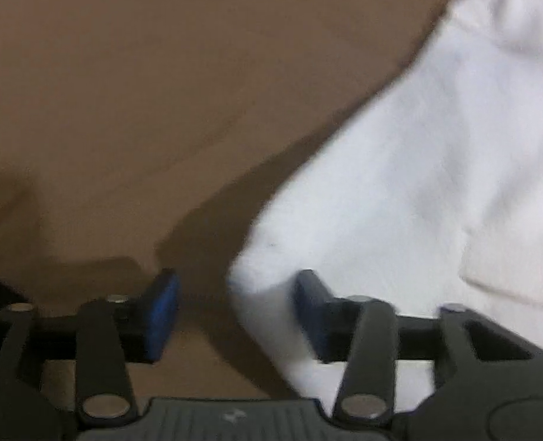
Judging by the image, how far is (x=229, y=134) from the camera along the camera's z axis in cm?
23.2

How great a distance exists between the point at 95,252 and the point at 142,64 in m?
0.132

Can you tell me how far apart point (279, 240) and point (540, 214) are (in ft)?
0.405

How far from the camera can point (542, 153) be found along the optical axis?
0.628 feet

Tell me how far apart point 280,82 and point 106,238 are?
13.4 centimetres

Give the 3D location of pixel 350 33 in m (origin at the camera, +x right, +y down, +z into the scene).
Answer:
(0.055, -0.124, 0.274)

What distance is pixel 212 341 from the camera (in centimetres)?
17.7

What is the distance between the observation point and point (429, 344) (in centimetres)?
9.0

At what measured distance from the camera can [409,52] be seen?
266 millimetres

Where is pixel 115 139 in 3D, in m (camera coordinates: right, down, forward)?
(-0.086, -0.045, 0.230)

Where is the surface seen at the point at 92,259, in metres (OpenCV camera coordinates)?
(-0.084, 0.019, 0.195)

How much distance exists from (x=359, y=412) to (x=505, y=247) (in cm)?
13.2

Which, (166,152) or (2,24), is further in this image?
(2,24)

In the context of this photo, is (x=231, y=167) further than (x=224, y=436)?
Yes

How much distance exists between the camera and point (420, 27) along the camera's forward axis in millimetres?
280

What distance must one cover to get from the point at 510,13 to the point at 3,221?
35.4 centimetres

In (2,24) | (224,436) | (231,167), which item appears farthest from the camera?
(2,24)

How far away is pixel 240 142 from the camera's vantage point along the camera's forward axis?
230 millimetres

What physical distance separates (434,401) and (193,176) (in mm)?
176

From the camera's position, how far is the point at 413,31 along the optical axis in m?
0.277

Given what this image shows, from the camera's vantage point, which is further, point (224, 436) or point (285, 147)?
point (285, 147)

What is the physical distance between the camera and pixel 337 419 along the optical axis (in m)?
0.068

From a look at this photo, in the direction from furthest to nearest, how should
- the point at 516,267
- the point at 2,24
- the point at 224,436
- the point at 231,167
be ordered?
the point at 2,24, the point at 231,167, the point at 516,267, the point at 224,436
